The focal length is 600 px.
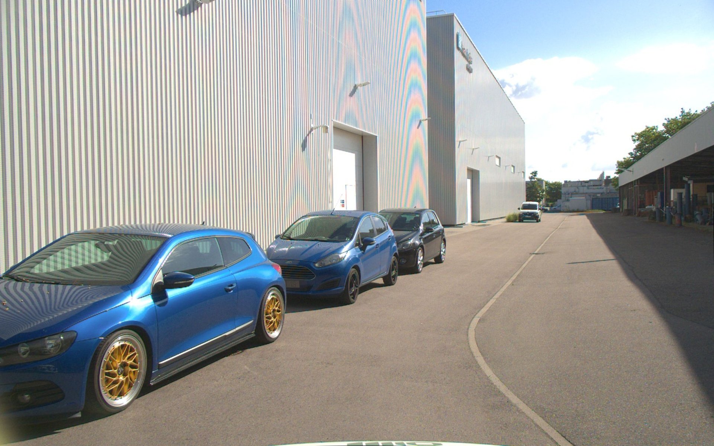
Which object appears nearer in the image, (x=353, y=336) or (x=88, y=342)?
(x=88, y=342)

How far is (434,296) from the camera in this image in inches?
422

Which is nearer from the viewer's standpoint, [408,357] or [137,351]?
[137,351]

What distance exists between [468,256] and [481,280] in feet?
19.4

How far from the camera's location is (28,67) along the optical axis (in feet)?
31.1

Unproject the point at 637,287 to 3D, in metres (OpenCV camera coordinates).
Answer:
(4.87, 1.14, 10.66)

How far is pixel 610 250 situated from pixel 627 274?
691cm

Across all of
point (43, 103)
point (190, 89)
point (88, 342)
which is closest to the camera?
point (88, 342)

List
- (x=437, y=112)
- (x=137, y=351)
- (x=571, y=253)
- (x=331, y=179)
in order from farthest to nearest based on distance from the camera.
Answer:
(x=437, y=112) → (x=331, y=179) → (x=571, y=253) → (x=137, y=351)

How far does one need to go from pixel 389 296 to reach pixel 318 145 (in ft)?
33.8

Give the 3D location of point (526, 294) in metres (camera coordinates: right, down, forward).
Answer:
(2.95, 1.29, 10.84)

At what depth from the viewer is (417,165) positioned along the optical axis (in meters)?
32.6

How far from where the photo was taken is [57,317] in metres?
4.36

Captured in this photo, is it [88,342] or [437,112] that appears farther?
[437,112]

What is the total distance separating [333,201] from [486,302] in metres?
11.7

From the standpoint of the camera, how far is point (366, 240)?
10423 millimetres

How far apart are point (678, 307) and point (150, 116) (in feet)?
32.8

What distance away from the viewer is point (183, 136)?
43.3 feet

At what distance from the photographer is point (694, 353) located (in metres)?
5.95

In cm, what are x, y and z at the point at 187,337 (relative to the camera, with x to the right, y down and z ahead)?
(-158, 101, 540)

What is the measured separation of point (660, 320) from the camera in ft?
25.0

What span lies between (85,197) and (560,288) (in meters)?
8.76

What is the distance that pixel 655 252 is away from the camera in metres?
17.4
